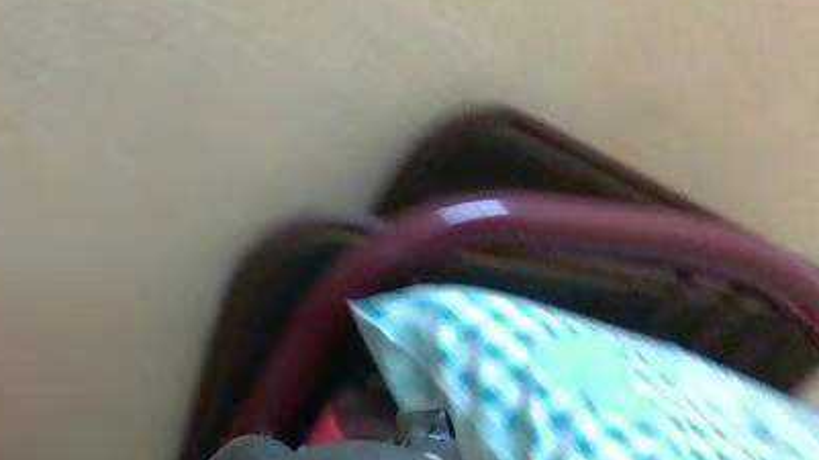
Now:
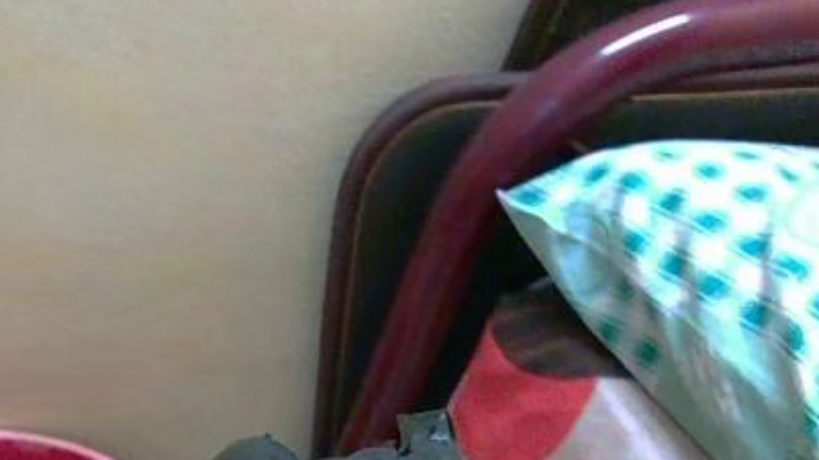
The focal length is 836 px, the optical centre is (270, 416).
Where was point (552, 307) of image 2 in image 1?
[379, 397]
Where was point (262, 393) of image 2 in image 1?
[132, 440]
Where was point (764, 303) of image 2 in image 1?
[520, 414]
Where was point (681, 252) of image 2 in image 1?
[472, 370]
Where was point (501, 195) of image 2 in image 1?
[352, 305]
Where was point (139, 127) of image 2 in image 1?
[72, 197]
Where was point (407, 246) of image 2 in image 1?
[275, 334]
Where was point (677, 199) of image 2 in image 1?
[475, 332]
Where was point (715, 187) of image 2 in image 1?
[501, 328]
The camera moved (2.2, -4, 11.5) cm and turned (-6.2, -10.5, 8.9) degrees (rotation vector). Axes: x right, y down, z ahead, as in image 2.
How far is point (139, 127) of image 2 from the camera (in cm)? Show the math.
In image 1: (72, 197)
Lens distortion: small
Corrected for the turn = (72, 197) rotated by (6.2, 10.5, -8.9) degrees = (186, 128)
Parallax in x = 186 - 139 = 47 px
Pixels from centre = 186 - 270 = -84 px
Depth = (focal length × move right - pixels from centre × move ahead) / parallax = (836 × 2.2 - (-84) × 11.5) / 47 = (1839.2 - (-966)) / 47 = 2805.2 / 47 = 59.7 cm
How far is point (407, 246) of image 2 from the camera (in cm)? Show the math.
In image 1: (275, 334)
Lens distortion: small
Corrected for the turn = (275, 334) rotated by (6.2, 10.5, -8.9) degrees = (411, 227)
Parallax in y = 227 - 246 = -19 px
Pixels from centre = 227 - 416 = -189 px
Depth = (focal length × move down - pixels from centre × move ahead) / parallax = (836 × (-4) - (-189) × 11.5) / (-19) = (-3344 - (-2173.5)) / (-19) = -1170.5 / (-19) = 61.6 cm
